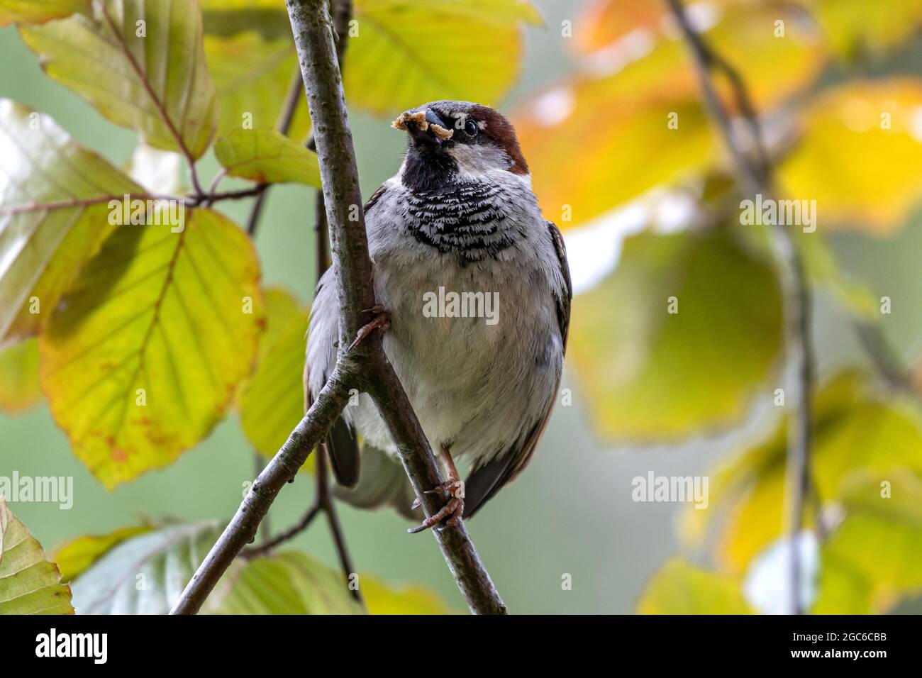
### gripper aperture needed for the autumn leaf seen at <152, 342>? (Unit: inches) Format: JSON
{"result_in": 2.0}

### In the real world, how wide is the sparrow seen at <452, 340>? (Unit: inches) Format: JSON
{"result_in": 3.0}

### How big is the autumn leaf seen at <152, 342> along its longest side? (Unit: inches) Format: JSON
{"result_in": 2.9}

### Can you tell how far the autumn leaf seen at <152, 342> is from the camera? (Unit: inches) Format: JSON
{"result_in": 14.9}

